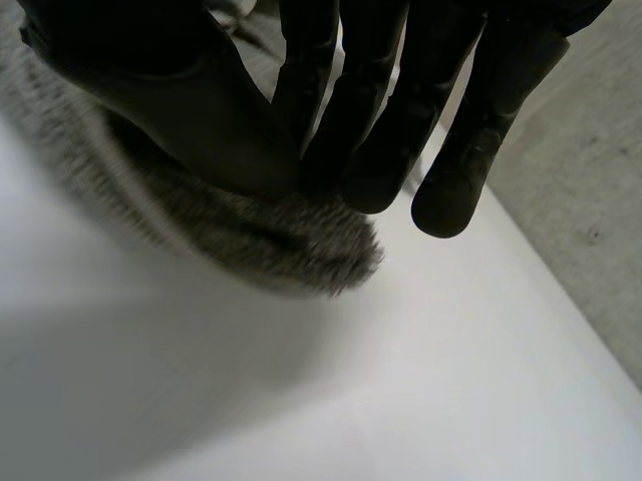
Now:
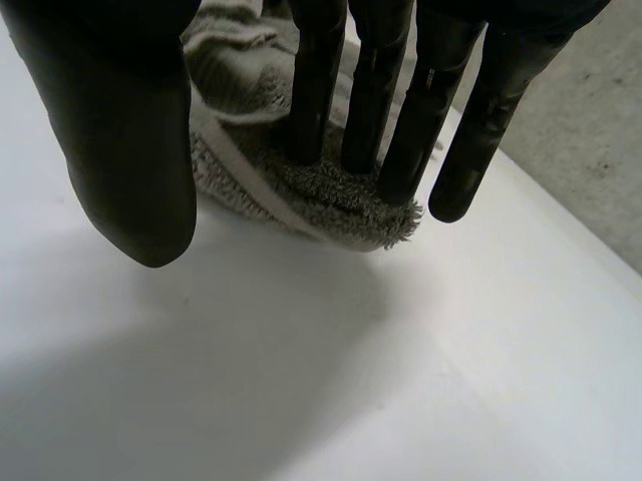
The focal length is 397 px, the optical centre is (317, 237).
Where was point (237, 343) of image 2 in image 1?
[81, 415]
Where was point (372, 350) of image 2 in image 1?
[272, 435]
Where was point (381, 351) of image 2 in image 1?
[283, 437]
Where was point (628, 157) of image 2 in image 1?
[620, 230]
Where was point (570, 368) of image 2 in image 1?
[514, 468]
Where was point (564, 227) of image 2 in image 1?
[543, 290]
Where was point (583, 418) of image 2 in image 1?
out of view
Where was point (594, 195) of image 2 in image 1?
[579, 262]
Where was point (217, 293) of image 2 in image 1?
[79, 340]
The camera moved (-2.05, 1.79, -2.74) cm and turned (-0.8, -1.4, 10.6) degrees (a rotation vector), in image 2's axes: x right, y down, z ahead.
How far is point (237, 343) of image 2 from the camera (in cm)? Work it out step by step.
Same point in image 1: (81, 415)
Lens distortion: small
Without the rotation = (81, 415) rotated by (0.8, 1.4, -10.6) degrees = (131, 445)
Shift in x = 131 − 237 = -106 px
Pixels from centre = 131 − 317 = -186 px
Depth = (focal length × move right − pixels from centre × move ahead) ÷ shift = (397 × (-2.05) − (-186) × (-2.74)) ÷ (-106) = (-813.85 − 509.64) ÷ (-106) = -1323.49 ÷ (-106) = 12.5 cm
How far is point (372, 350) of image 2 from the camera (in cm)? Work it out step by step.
Same point in image 1: (272, 435)
Lens distortion: small
Without the rotation = (272, 435) rotated by (0.8, 1.4, -10.6) degrees = (318, 432)
Shift in y = 432 − 350 = 82 px
Pixels from centre = 432 − 237 = 195 px
Depth = (focal length × move down − pixels from centre × move ahead) ÷ shift = (397 × 1.79 − 195 × (-2.74)) ÷ 82 = (710.63 − (-534.3)) ÷ 82 = 1244.93 ÷ 82 = 15.2 cm
